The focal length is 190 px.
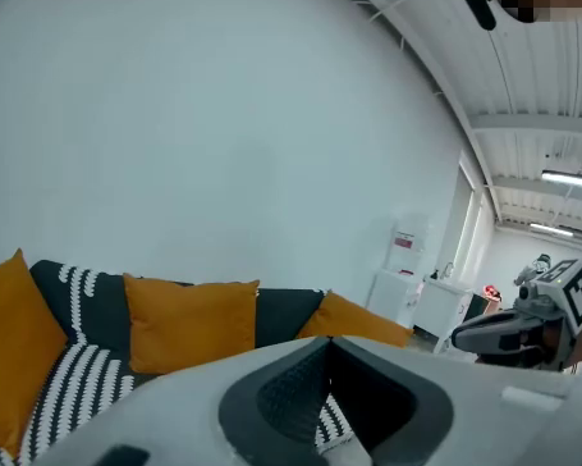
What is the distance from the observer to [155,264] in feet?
2.552

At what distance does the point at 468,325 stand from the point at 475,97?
2731 mm

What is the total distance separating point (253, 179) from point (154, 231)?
0.492 metres

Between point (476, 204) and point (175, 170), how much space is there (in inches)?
189.35

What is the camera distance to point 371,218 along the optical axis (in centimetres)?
130.9

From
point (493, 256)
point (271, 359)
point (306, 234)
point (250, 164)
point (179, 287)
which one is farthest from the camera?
point (493, 256)

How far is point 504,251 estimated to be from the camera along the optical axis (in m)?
3.505

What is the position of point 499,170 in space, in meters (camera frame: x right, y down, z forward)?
(3.793, -1.252, 2.238)

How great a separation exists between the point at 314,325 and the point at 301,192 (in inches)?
28.95

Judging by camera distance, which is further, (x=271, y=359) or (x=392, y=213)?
(x=392, y=213)

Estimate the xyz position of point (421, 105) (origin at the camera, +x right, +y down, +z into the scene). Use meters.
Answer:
(1.180, -1.250, 1.382)

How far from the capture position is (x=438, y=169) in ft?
5.519

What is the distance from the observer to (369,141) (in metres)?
1.178

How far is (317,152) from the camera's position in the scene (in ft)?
3.383

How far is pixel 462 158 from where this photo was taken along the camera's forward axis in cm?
204.9

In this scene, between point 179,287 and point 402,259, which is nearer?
point 179,287

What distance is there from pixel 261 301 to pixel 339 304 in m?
0.411

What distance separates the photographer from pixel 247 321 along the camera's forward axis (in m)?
0.791

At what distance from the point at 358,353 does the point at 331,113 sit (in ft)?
4.034

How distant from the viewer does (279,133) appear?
0.922 metres

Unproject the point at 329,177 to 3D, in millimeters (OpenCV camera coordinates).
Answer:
(218, -330, 1093)

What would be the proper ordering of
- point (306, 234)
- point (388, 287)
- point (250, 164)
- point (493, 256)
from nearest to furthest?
point (250, 164) < point (306, 234) < point (388, 287) < point (493, 256)

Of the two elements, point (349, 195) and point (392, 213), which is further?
point (392, 213)
